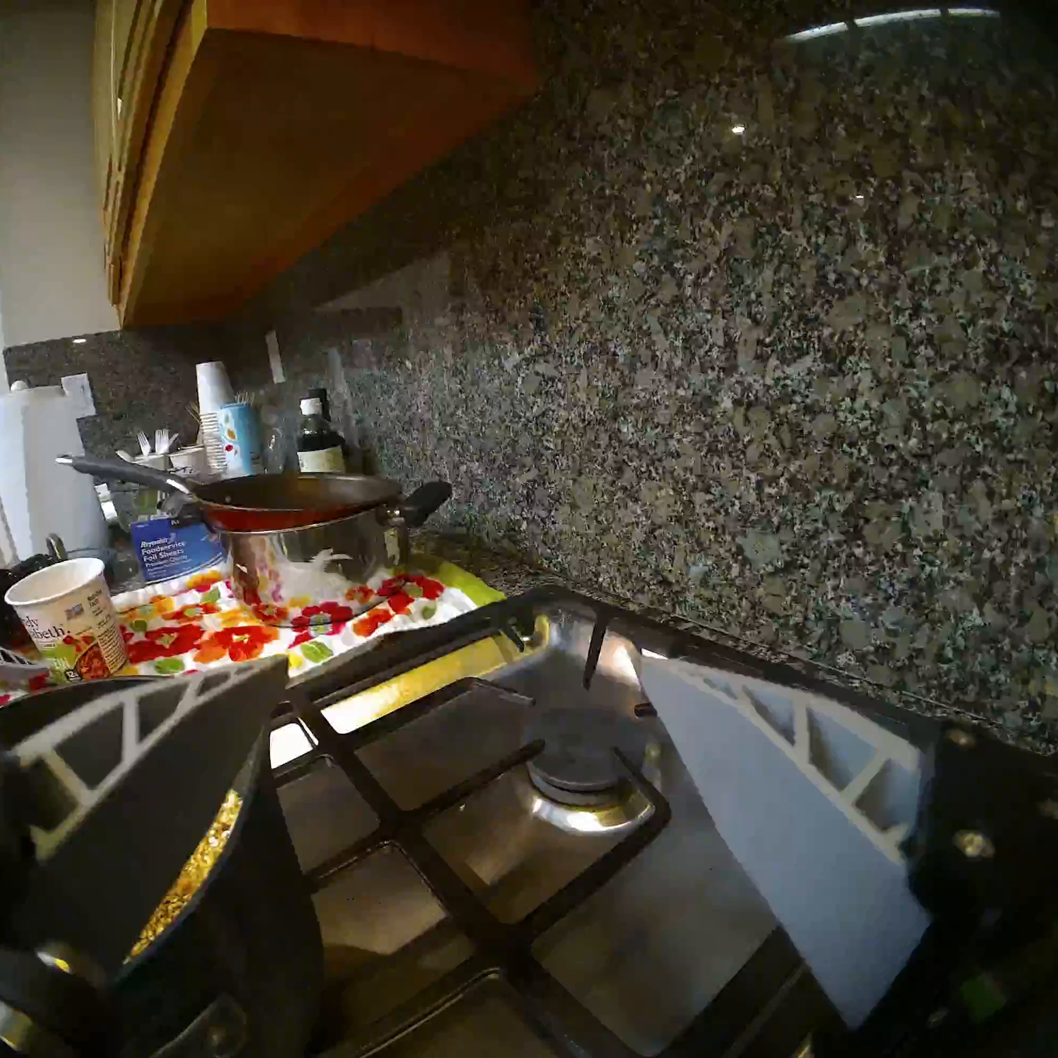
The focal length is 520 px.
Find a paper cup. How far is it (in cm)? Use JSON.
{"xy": [63, 604], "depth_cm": 39.3}
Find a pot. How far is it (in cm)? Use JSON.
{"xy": [314, 571], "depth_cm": 47.2}
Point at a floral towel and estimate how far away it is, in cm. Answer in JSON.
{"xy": [181, 626], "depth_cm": 52.1}
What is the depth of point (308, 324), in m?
0.944
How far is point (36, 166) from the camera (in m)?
1.115
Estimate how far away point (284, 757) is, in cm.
28.9
